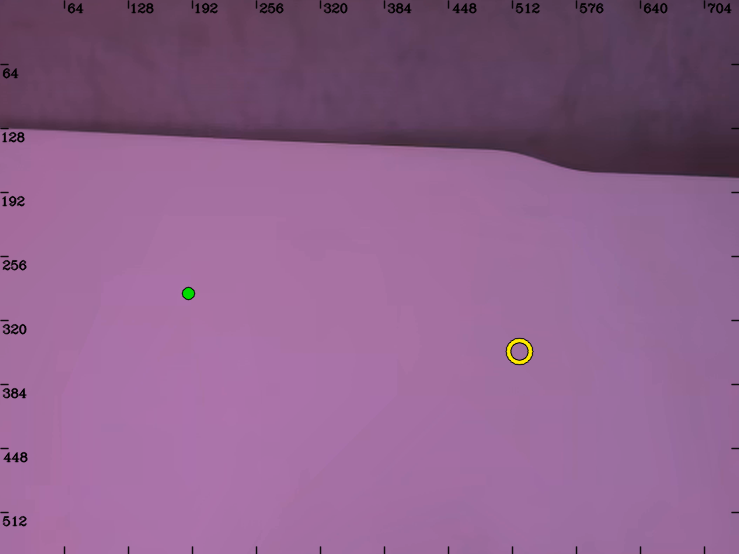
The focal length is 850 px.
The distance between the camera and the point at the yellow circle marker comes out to 39.1 cm.
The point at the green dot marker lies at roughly 41.1 cm from the camera.
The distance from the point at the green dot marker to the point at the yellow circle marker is 15.9 cm.
